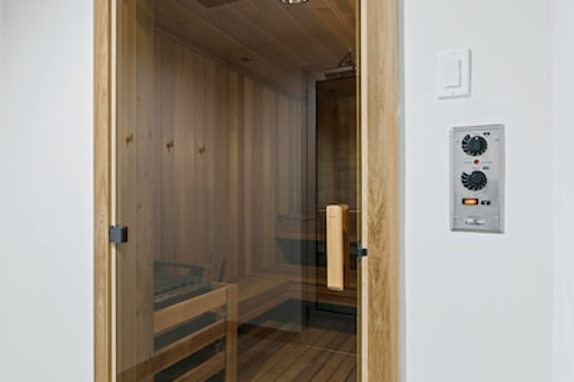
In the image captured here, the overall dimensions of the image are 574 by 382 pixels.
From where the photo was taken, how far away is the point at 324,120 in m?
1.47

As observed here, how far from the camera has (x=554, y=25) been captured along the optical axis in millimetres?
1063

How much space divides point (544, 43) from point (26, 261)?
2.09 m

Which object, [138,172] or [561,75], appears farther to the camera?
[138,172]

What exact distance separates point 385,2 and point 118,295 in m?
1.41

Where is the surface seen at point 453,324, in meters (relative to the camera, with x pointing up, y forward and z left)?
(-0.35, 1.15, -0.43)

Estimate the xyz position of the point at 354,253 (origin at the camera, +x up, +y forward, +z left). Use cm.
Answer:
(-19, 130, -20)

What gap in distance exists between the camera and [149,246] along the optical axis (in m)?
1.72

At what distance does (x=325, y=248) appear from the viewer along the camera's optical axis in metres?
1.40

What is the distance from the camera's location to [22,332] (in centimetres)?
186

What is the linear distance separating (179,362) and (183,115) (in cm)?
105

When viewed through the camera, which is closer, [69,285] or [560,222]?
[560,222]

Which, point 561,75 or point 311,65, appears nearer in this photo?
point 561,75

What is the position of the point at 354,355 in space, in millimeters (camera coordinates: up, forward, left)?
(-509, 1299, -202)

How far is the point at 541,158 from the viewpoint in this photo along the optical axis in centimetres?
109

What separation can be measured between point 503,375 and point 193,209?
1.17 metres

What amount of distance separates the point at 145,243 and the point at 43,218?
53 cm

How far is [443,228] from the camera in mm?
1163

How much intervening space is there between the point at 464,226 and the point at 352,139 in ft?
1.36

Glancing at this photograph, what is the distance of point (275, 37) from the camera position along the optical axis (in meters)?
1.59

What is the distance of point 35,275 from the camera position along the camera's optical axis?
1.83m
